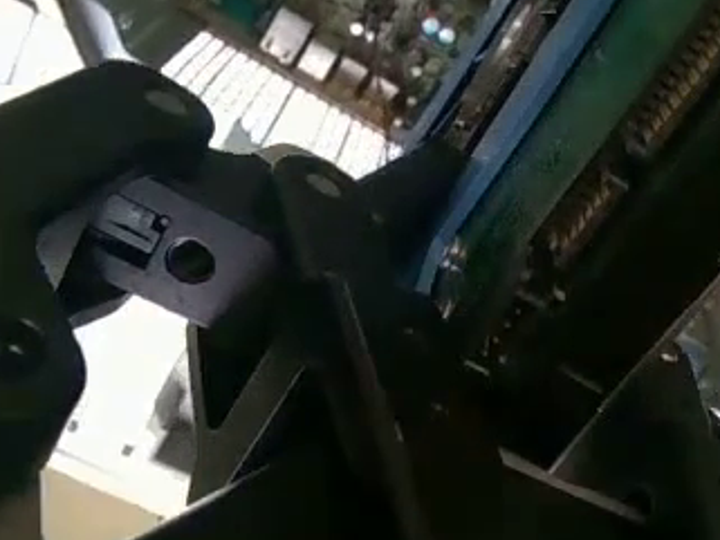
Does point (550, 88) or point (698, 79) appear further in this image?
point (550, 88)

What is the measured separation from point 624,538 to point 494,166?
5.5cm

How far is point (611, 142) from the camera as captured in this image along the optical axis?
0.097 metres

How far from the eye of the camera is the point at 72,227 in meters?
0.091

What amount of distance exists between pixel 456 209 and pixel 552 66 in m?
0.025

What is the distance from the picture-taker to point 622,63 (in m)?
0.102

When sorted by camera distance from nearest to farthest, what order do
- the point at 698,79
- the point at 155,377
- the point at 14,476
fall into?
the point at 14,476 < the point at 698,79 < the point at 155,377

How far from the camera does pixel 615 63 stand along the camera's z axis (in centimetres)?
10.4

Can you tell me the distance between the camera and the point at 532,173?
0.112 metres

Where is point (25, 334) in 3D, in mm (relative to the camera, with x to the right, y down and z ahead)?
(-26, 5, 72)

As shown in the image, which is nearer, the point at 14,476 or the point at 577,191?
the point at 14,476

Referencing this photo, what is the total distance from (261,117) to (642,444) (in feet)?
1.406

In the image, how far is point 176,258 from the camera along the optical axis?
0.345 ft

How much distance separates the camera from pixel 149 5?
1.228ft

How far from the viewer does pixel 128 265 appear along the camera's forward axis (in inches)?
4.09

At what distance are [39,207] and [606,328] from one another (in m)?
0.062

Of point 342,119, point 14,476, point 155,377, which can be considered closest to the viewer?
point 14,476

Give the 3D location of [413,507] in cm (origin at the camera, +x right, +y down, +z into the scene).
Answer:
(0.4, 1.9, 6.9)

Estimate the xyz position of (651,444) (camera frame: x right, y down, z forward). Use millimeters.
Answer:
(33, 20, 97)

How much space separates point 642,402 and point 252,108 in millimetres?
421

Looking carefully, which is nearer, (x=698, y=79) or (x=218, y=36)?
(x=698, y=79)

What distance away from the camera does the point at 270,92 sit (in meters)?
0.495

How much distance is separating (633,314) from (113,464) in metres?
0.608
